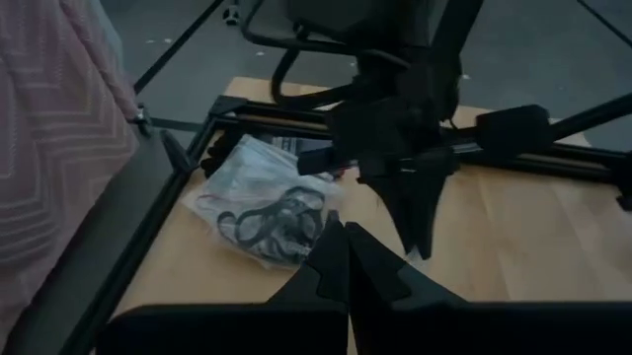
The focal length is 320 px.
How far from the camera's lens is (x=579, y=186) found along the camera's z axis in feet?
1.796

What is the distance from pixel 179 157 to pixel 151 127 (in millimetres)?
1322

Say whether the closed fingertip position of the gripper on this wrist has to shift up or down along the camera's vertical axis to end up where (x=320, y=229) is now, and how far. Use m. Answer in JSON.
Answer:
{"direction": "down", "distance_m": 0.048}

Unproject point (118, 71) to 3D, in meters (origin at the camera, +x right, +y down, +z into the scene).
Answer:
(-0.694, -0.380, 1.103)

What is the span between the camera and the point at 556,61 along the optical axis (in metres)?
2.545

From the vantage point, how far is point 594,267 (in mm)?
441

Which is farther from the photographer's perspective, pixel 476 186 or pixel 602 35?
pixel 602 35

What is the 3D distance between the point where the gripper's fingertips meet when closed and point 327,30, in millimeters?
132

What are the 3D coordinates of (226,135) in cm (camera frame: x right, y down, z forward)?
(-16.0, -7.8, 55.9)

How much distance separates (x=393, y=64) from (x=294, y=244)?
0.859 ft

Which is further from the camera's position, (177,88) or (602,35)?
(602,35)

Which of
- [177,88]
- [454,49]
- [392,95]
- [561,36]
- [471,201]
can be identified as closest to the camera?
[392,95]

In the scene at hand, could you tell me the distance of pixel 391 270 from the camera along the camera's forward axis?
0.231 feet

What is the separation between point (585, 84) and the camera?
91.39 inches

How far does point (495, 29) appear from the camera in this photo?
2.933 metres

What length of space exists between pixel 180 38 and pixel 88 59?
5.297 feet

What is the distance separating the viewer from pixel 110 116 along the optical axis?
3.528ft

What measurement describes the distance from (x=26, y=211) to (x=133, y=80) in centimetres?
133.8

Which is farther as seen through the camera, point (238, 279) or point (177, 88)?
point (177, 88)

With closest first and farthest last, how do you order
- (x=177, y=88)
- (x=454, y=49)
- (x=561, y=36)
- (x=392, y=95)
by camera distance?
(x=392, y=95) < (x=454, y=49) < (x=177, y=88) < (x=561, y=36)

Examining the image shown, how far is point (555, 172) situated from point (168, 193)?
646 millimetres

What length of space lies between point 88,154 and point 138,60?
4.509ft

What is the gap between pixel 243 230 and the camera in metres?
0.413

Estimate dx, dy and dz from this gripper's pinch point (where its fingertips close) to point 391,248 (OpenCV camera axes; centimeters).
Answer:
(9.3, 7.6, 33.6)

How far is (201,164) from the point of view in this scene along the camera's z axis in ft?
1.684

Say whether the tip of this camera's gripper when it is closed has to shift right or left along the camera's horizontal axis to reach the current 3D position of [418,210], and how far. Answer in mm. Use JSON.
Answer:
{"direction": "right", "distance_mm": 66}

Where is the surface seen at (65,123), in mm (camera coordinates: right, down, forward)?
(-758, -170, 949)
